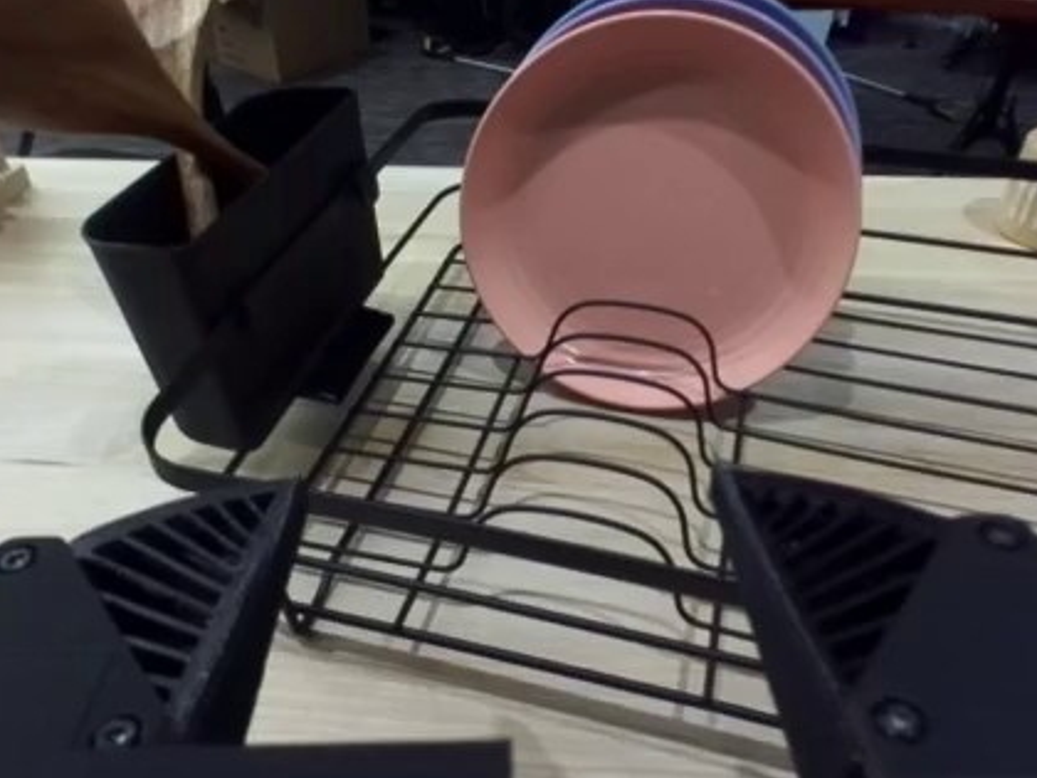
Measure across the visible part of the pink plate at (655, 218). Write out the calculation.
Physical size ~ 17.3 cm
Edges: (460, 195), (860, 195)
Apparent size = 860 - 460 = 400 px
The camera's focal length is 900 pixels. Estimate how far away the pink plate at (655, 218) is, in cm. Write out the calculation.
Distance = focal length * physical size / apparent size = 900 * 17.3 / 400 = 38.9 cm
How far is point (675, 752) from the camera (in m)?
0.304
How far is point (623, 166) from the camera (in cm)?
40.7
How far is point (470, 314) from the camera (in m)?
0.488
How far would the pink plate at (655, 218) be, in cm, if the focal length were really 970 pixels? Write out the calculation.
Distance = focal length * physical size / apparent size = 970 * 17.3 / 400 = 42.0 cm
